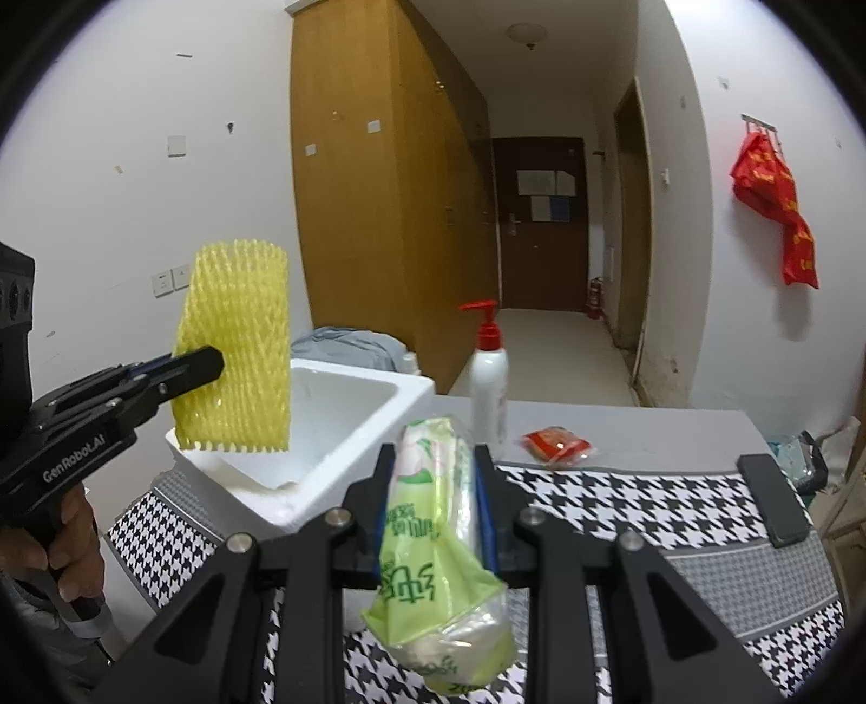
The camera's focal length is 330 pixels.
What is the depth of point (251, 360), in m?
0.148
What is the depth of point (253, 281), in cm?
15.5
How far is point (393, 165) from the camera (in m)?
1.212
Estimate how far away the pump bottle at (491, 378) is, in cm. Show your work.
Physical span ~ 4.3 cm
Edges: (469, 380), (508, 377)
Apparent span = sqrt((508 - 469)**2 + (380 - 377)**2) = 39 px
Distance = focal length * physical span / apparent span = 330 * 4.3 / 39 = 36.4 cm
